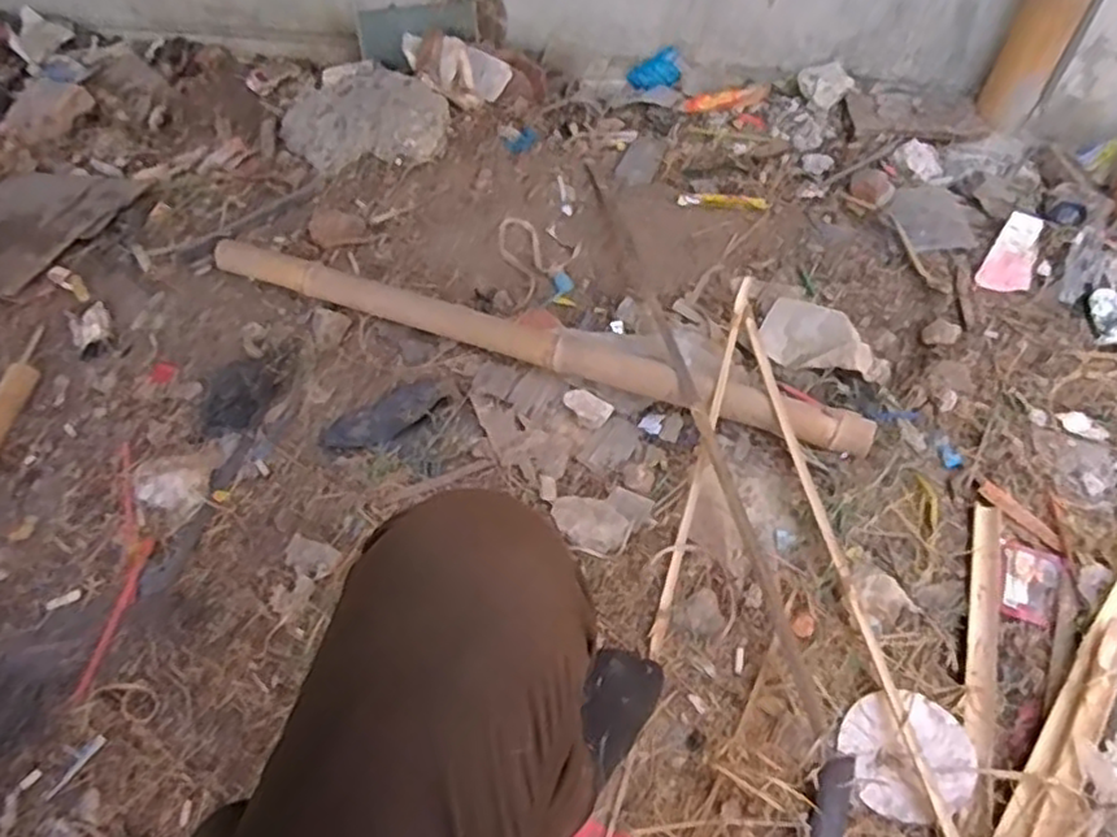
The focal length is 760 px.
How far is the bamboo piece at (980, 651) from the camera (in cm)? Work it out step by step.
Opposite edges: (988, 506), (978, 763)
True span ≈ 28.5 cm
Span in pixels = sqrt((988 - 978)^2 + (763 - 506)^2) = 257 px
Distance from the camera = focal length * true span / span in pixels = 760 * 28.5 / 257 = 84.3 cm
